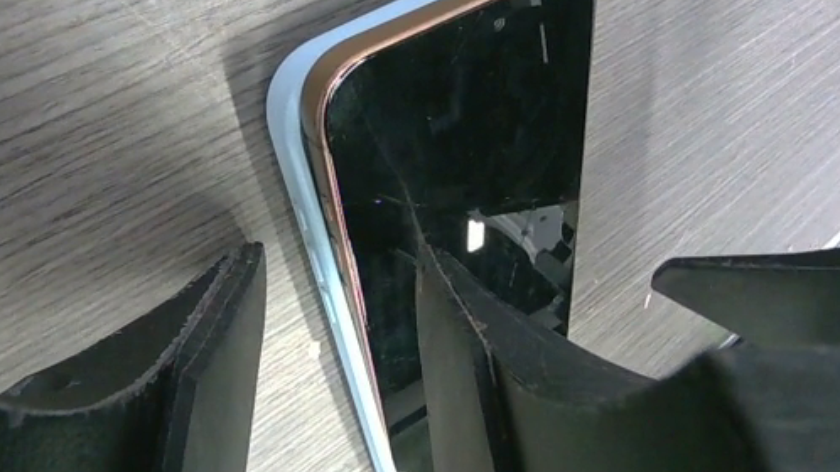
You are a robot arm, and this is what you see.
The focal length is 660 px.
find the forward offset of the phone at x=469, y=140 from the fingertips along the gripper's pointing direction 2.0cm
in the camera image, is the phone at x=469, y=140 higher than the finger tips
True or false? True
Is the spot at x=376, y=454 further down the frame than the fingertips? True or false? True
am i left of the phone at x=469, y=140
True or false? True
